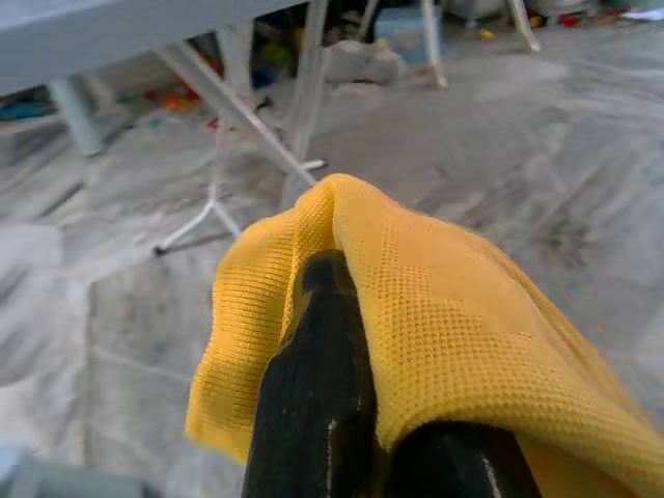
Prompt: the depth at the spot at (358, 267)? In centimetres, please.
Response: 7.2 centimetres

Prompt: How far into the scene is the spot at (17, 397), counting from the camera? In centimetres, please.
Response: 96.9 centimetres

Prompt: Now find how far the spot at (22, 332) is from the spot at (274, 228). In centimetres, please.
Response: 130.2 centimetres

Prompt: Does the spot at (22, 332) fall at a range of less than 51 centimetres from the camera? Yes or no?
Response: No

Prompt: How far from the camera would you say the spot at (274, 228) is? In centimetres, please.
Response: 10.6 centimetres

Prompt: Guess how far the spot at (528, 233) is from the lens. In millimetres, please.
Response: 1090 millimetres

